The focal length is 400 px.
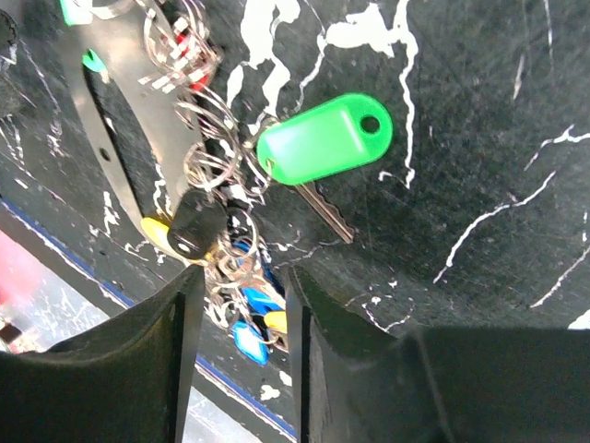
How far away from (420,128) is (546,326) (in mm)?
76

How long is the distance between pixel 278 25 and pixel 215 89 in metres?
0.04

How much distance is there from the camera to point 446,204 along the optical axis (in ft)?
0.41

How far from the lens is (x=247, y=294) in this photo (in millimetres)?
204

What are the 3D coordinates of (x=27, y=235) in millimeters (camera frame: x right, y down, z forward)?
(-237, 13, 334)

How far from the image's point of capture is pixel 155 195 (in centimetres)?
19.9

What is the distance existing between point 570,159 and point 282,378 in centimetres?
20.2

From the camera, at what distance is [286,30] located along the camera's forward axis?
117 mm

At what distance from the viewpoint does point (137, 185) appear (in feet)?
0.66

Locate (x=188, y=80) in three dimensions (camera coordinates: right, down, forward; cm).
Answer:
(-3.9, -5.1, 14.3)

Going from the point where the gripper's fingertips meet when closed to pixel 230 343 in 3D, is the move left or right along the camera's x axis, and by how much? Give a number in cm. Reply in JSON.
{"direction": "left", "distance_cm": 2.3}

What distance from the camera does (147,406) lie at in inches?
2.76

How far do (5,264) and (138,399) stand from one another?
48.3 centimetres

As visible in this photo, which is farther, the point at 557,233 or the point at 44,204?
the point at 44,204

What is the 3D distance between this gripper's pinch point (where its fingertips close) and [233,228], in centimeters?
3.9

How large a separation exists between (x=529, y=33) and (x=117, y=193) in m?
0.20

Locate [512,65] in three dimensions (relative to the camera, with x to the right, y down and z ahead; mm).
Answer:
(50, -36, 97)

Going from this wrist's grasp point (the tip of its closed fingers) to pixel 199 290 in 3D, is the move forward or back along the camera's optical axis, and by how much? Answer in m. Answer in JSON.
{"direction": "back", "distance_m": 0.019}

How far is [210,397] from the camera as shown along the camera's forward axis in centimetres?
32.8

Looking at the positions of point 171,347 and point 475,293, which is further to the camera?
point 475,293

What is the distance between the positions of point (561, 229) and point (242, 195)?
10.9 centimetres

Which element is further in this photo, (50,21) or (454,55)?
(50,21)

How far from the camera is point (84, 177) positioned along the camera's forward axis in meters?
0.23

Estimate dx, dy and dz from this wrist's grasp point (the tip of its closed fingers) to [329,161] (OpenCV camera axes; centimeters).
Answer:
(3.1, -3.9, -1.5)

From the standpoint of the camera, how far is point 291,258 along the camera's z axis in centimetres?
17.6

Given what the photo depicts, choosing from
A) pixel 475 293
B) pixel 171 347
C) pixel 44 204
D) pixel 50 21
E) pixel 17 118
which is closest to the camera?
pixel 171 347

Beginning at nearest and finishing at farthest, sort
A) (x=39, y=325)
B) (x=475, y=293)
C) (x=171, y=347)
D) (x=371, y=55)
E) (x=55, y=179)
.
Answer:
1. (x=171, y=347)
2. (x=371, y=55)
3. (x=475, y=293)
4. (x=55, y=179)
5. (x=39, y=325)
